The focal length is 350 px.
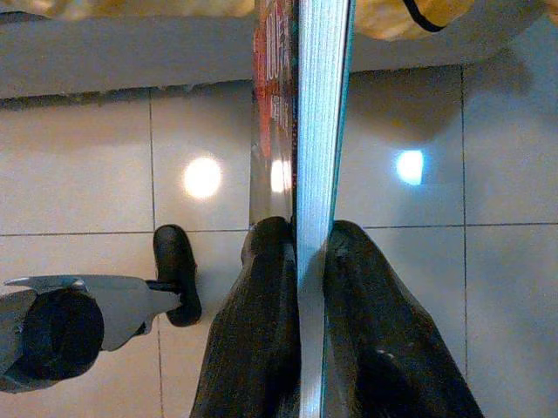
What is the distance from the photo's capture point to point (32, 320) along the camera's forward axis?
311 mm

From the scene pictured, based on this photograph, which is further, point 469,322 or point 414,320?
point 469,322

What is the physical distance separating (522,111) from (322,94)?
676 mm

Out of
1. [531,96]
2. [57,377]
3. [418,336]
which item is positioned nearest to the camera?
[418,336]

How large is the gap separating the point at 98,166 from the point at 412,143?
0.59 meters

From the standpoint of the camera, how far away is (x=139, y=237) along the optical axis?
66.6 centimetres

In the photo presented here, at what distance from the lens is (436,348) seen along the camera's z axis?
0.06 metres

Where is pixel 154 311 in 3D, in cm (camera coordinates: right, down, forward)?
(-19.5, 16.6, 54.5)

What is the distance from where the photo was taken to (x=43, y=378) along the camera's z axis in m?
0.31

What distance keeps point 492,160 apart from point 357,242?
0.64m

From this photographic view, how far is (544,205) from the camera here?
602 millimetres

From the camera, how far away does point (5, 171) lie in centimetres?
71.0

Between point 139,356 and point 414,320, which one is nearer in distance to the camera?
point 414,320

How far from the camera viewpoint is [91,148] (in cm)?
67.5

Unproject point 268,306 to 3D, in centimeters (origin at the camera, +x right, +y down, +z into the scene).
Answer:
(-0.2, 1.9, 6.5)

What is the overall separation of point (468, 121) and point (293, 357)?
66.0 cm

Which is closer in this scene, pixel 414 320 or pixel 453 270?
pixel 414 320

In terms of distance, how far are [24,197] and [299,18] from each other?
820 millimetres

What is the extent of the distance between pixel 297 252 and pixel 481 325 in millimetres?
672

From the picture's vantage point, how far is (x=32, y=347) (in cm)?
30.4

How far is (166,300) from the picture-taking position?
0.59 metres

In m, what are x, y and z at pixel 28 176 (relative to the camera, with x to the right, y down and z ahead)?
(-0.505, -0.057, 0.701)

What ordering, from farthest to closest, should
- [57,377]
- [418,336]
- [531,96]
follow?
[531,96] > [57,377] > [418,336]
